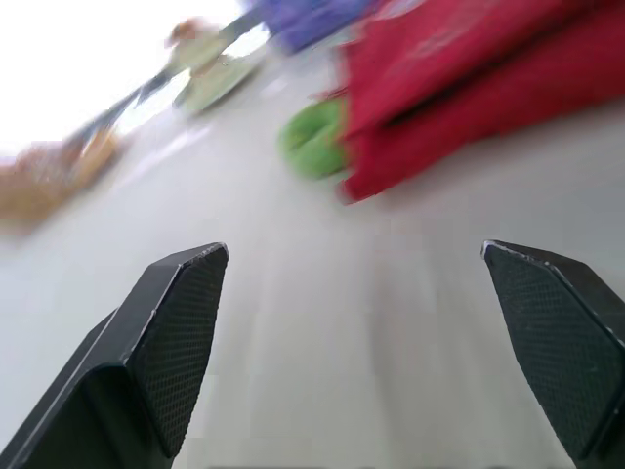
Comparing the spot at pixel (506,305) and the spot at pixel (437,33), the smaller distance from the camera belongs to the spot at pixel (506,305).
The distance from the camera to the spot at pixel (158,392) is 2.4 inches.
Along the camera's viewing axis, the spot at pixel (465,54) is 5.8 inches out.
